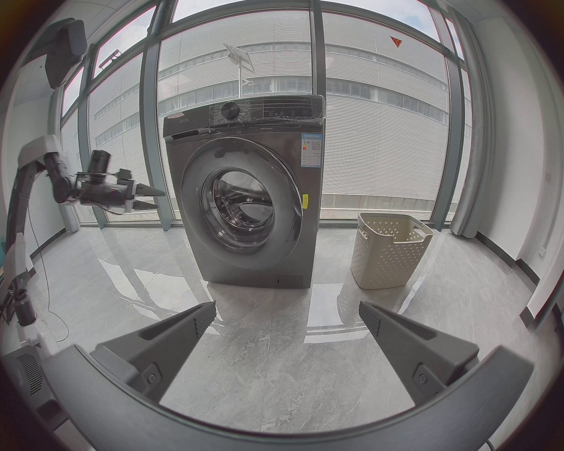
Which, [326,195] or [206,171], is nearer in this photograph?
[206,171]

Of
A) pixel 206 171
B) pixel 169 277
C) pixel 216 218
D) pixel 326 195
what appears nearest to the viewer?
pixel 206 171

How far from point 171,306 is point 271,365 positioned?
1.870 feet

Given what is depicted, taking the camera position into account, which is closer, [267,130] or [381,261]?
[267,130]

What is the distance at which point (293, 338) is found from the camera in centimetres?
53.3

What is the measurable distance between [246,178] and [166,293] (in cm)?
77.2

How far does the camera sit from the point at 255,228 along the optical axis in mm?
642

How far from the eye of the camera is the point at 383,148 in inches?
41.79

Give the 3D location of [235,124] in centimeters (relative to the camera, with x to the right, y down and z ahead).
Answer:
(-15.0, -32.3, 42.9)

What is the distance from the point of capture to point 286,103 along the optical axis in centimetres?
39.8

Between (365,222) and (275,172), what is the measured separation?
0.592 m

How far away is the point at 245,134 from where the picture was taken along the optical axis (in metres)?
0.446

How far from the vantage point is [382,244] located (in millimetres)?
587

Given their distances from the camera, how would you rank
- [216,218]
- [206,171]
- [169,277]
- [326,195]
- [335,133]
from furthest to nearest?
[326,195], [335,133], [169,277], [216,218], [206,171]

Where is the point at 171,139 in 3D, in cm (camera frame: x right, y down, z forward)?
(-41.7, -32.1, 45.8)

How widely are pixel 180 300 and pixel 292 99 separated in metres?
0.999

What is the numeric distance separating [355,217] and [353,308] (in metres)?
0.950

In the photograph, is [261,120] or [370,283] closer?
[261,120]

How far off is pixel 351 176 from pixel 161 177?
1.747 m

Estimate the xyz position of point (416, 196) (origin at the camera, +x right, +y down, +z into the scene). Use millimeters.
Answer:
(1354, -298, 1231)

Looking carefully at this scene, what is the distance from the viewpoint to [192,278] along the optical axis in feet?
2.708

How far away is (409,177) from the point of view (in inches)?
45.45

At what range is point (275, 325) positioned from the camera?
0.589 m
